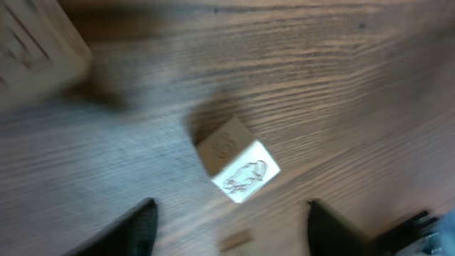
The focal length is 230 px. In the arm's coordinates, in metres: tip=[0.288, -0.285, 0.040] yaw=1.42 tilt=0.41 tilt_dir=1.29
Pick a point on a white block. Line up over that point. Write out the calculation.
White block: at (240, 166)
Spot straight below the gripper: (206, 173)
Gap right in the picture ≈ 0.016 m
Gap up in the picture ≈ 0.004 m
Picture right, in the arm's axes = (cos(yaw), sin(yaw)) = (cos(1.42), sin(1.42)) = (0.150, 0.989)
Picture up, in the arm's axes = (-sin(yaw), cos(yaw)) = (-0.989, 0.150)
Move = gap right × picture right + gap up × picture up = 0.016 × (0.150, 0.989) + 0.004 × (-0.989, 0.150) = (-0.002, 0.016) m
New position = tip + move = (0.288, -0.285) + (-0.002, 0.016) = (0.286, -0.269) m
Length of the move = √((-0.002)² + 0.016²) = 0.016 m
Lined up before moving (within 0.02 m)? 0.016 < 0.02, so yes
